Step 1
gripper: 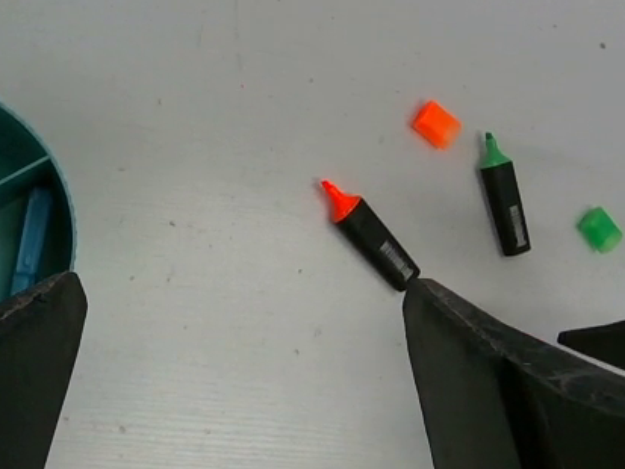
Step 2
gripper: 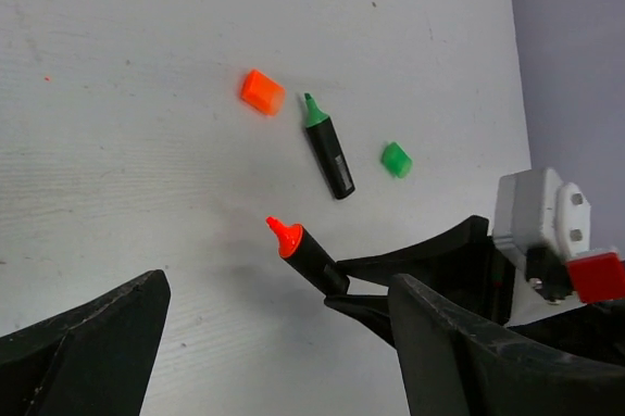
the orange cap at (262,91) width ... 0.038 metres
